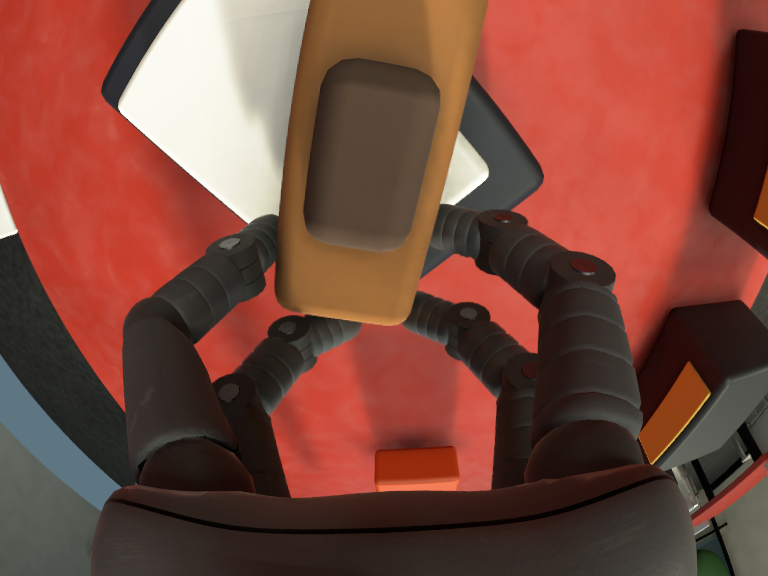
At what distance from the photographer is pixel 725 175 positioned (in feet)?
0.802

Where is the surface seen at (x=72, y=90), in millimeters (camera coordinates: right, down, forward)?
(-303, -192, 218)

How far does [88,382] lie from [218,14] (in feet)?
8.119

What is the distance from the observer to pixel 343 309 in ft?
0.394

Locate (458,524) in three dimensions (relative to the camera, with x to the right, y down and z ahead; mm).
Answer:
(7, 23, 29)

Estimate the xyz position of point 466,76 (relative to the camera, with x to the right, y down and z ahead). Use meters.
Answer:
(0.023, -0.058, 0.086)

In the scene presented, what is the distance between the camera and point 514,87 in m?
0.241

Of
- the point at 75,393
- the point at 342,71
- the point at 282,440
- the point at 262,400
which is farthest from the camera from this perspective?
the point at 75,393

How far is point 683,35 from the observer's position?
0.189 metres

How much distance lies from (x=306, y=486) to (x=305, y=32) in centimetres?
72.3

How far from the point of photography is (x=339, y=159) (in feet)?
0.262

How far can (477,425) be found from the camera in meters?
0.492

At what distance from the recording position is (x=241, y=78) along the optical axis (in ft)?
0.359

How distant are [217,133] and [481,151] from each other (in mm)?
118

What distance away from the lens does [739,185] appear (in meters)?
0.227

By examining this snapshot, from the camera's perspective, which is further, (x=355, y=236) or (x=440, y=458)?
(x=440, y=458)

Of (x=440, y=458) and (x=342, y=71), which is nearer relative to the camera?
(x=342, y=71)

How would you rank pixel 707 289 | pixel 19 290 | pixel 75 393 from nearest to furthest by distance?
1. pixel 707 289
2. pixel 19 290
3. pixel 75 393

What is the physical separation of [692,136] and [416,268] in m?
0.359

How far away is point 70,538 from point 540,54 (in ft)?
22.317

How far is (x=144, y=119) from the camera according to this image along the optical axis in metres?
0.114

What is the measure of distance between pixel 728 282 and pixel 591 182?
319 millimetres

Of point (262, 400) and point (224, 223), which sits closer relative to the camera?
point (262, 400)
